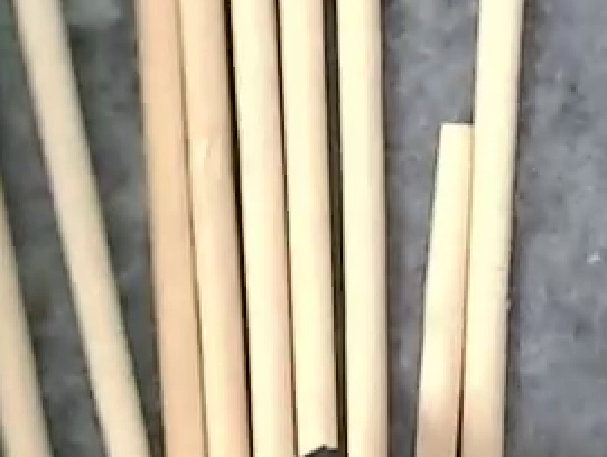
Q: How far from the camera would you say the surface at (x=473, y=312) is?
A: ~13.6 cm.
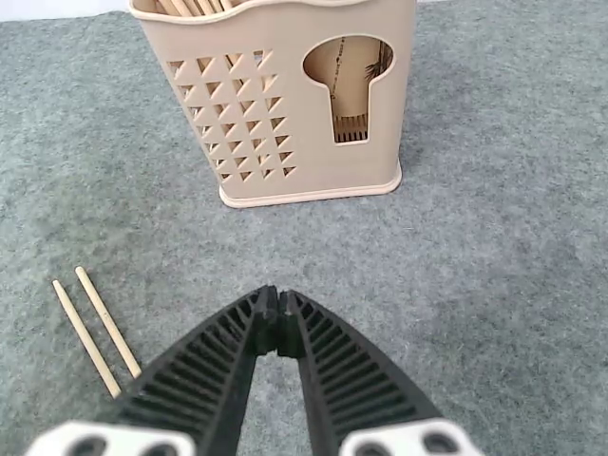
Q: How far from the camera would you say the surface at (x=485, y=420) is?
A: ~23.5 cm.
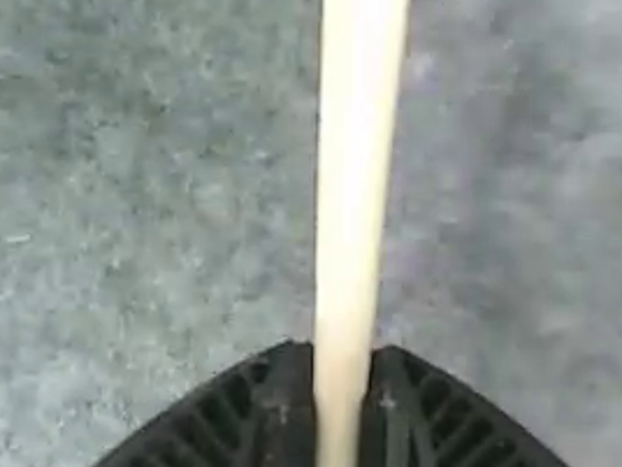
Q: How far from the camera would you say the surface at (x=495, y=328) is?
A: ~15.3 cm.
